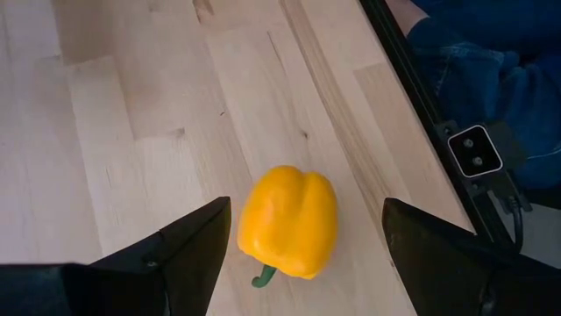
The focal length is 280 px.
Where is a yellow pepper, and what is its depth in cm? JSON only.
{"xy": [287, 231], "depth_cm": 19.0}
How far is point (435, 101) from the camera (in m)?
0.30
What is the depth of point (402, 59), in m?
0.31
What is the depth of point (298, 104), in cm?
29.1
